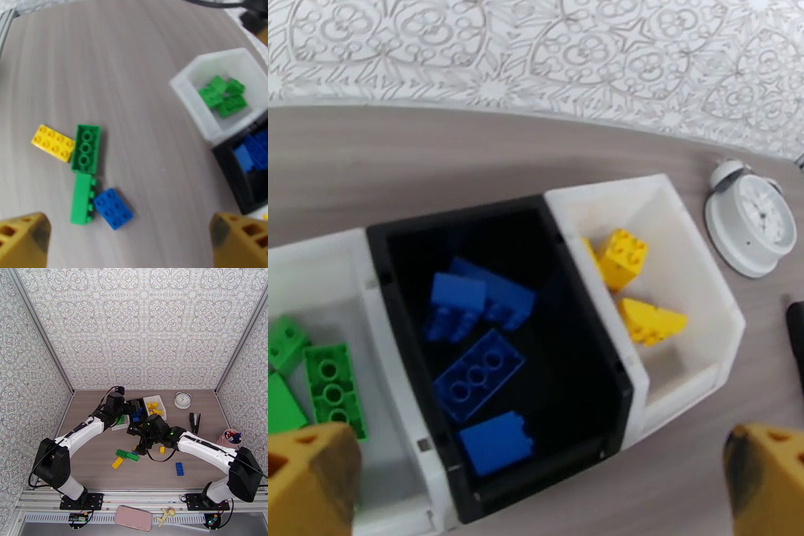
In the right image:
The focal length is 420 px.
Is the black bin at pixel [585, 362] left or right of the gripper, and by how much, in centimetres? right: 3
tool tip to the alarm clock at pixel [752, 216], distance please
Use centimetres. 42
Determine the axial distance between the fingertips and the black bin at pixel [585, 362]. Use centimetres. 14
